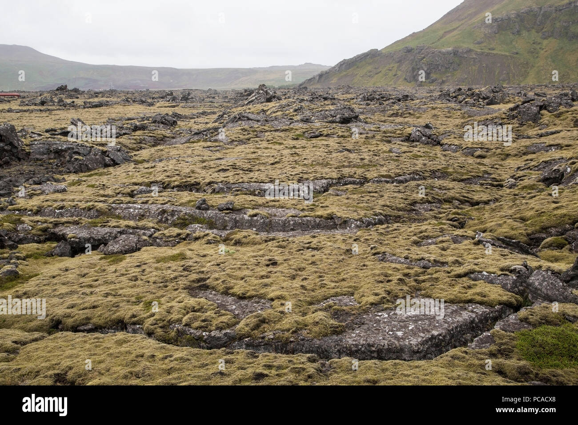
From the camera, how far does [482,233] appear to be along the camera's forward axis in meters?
31.0

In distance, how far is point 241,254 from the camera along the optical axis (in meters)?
28.6

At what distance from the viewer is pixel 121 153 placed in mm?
66125

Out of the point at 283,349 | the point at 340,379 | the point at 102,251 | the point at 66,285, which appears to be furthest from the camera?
the point at 102,251

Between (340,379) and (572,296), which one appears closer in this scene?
(340,379)

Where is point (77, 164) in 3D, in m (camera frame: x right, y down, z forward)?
(-37.74, -8.53, 58.69)

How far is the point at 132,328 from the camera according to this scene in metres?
18.8

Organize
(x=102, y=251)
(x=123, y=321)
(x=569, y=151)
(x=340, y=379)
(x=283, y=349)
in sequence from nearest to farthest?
1. (x=340, y=379)
2. (x=283, y=349)
3. (x=123, y=321)
4. (x=102, y=251)
5. (x=569, y=151)

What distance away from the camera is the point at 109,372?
14328 millimetres

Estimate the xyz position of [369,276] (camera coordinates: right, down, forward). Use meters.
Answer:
(5.63, 4.48, 23.06)

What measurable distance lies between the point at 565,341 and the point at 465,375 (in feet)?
18.5

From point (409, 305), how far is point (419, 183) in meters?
32.3

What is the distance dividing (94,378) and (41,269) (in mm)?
17788

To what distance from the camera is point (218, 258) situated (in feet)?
91.7

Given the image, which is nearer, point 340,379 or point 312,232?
point 340,379

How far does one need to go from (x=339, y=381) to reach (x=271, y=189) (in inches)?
1300

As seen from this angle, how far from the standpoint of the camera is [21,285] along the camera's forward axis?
2402 centimetres

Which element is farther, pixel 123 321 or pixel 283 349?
pixel 123 321

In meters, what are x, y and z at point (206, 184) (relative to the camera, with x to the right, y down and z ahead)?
(-11.94, -4.04, 47.84)

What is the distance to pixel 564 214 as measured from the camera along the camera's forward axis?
95.1ft

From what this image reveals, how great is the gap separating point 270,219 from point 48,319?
21.0 meters

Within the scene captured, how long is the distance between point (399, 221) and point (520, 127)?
59.9m

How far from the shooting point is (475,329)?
17.0 m
